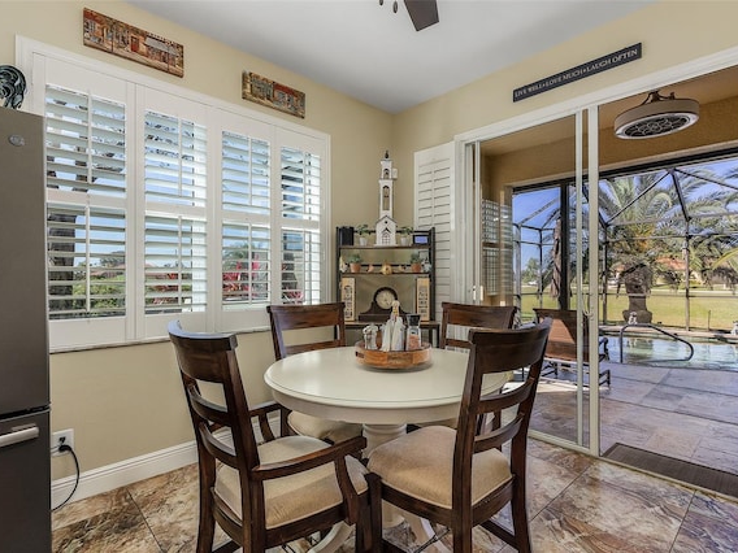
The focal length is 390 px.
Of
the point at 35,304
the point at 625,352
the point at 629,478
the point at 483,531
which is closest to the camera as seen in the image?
the point at 35,304

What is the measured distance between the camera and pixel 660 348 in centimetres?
371

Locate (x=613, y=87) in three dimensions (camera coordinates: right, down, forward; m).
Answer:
(1.55, -1.20, 2.42)

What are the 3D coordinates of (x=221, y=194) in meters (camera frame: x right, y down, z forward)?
(-1.02, -0.57, 2.71)

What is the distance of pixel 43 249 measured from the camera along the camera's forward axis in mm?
1339

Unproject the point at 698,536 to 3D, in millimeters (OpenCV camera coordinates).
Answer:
(1553, 1228, 1791)

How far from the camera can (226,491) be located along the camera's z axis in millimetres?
1347

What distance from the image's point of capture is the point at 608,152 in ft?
9.31

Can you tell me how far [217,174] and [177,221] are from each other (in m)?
0.43

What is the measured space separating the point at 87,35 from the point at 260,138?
1.09 m

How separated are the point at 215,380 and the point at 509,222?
276cm

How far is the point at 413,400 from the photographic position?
1.34 meters

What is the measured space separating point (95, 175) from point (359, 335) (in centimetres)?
228

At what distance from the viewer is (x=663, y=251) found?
3307mm

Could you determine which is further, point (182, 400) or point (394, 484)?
point (182, 400)

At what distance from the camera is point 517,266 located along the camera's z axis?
10.5ft

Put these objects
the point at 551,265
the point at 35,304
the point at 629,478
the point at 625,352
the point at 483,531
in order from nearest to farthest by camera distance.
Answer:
1. the point at 35,304
2. the point at 483,531
3. the point at 629,478
4. the point at 551,265
5. the point at 625,352

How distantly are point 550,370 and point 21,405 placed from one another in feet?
10.4

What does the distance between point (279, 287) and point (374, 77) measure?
1872mm

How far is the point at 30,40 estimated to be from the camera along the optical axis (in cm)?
202

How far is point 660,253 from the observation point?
331 centimetres

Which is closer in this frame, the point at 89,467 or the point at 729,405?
the point at 89,467

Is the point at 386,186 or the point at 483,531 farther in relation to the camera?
the point at 386,186
